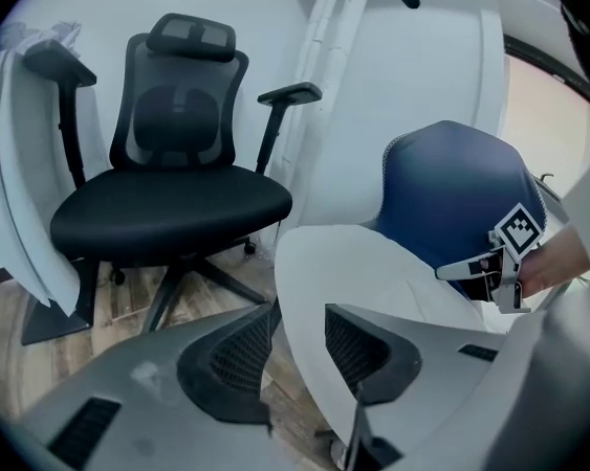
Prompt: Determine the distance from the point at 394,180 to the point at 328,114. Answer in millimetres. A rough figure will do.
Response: 364 mm

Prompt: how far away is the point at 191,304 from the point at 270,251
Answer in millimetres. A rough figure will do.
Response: 463 mm

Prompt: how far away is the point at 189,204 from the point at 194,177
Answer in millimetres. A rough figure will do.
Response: 196 mm

